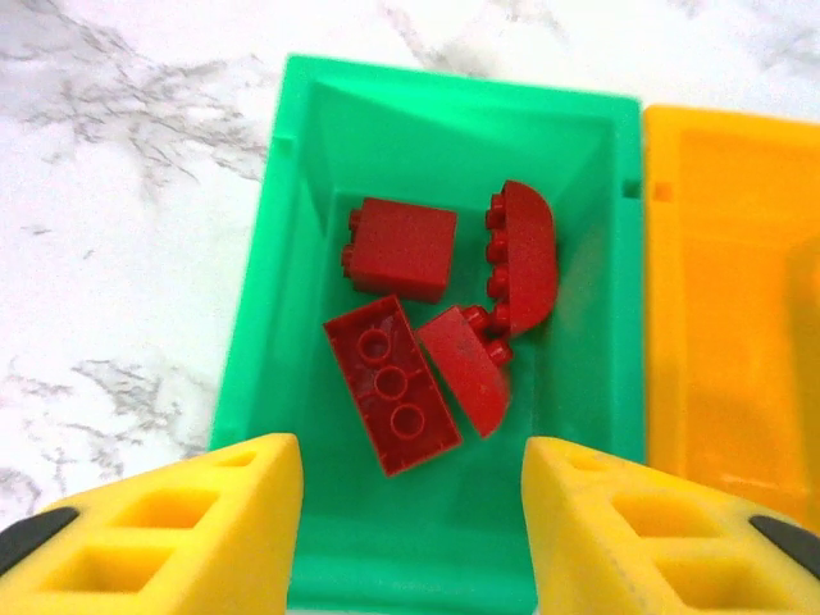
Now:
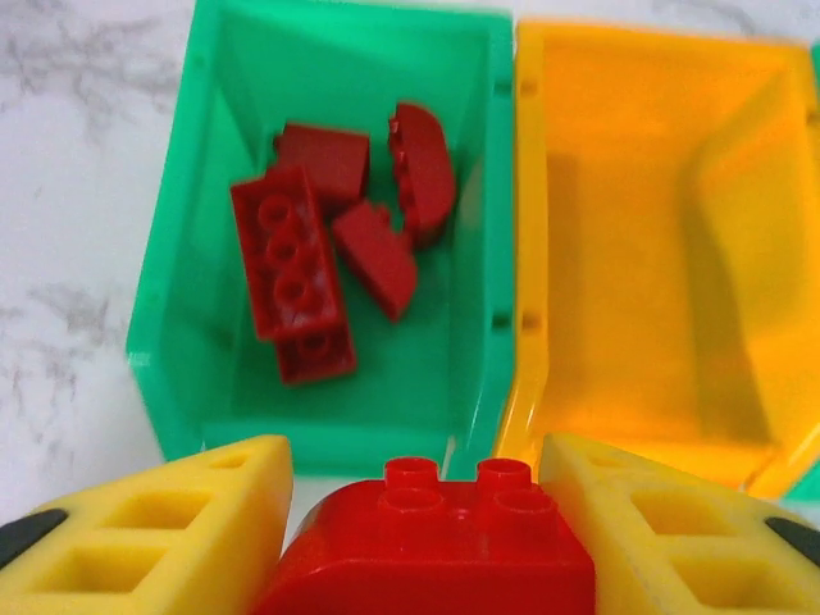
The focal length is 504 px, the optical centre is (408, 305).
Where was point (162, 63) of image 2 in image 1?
[224, 111]
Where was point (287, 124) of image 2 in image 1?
[367, 198]
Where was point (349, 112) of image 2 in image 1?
[434, 184]
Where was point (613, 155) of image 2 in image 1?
[717, 237]
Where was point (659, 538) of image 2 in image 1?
on the gripper
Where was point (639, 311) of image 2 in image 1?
[743, 417]
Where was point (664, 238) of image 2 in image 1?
[771, 333]
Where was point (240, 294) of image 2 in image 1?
[305, 381]
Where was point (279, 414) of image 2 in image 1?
[344, 520]
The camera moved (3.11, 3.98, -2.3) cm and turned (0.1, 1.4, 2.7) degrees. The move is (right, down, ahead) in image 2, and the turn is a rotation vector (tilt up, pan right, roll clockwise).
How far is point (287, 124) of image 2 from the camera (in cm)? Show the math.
Same point in image 1: (367, 198)
Lens distortion: small
Without the rotation = (367, 198) rotated by (-0.1, -1.4, -2.7) degrees = (350, 201)
Parallax in y = 201 - 124 = 77 px
Pixels from centre = 201 - 305 = -104 px
Depth = (focal length · move down - pixels from centre · move ahead) / parallax = (504 · 3.98 - (-104) · (-2.3)) / 77 = (2005.92 - 239.2) / 77 = 1766.72 / 77 = 22.9 cm
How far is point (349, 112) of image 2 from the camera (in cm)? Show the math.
Same point in image 1: (434, 184)
Lens distortion: small
Without the rotation = (434, 184) rotated by (-0.1, -1.4, -2.7) degrees = (416, 184)
Parallax in y = 184 - 112 = 72 px
Pixels from centre = 184 - 305 = -121 px
Depth = (focal length · move down - pixels from centre · move ahead) / parallax = (504 · 3.98 - (-121) · (-2.3)) / 72 = (2005.92 - 278.3) / 72 = 1727.62 / 72 = 24.0 cm
